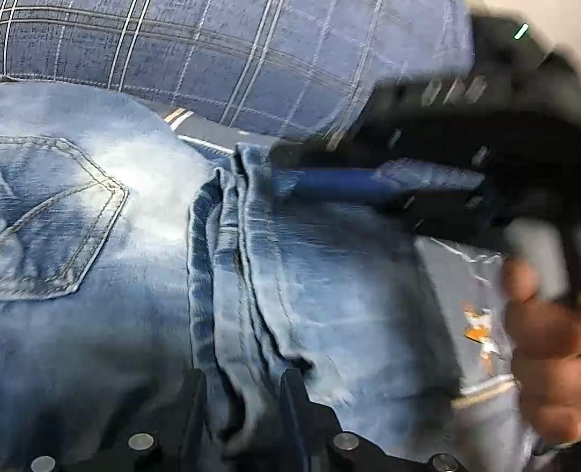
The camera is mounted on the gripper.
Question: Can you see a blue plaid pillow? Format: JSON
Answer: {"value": true}

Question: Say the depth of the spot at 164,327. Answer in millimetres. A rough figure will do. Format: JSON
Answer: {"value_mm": 122}

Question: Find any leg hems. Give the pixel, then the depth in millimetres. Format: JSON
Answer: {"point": [245, 307], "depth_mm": 138}

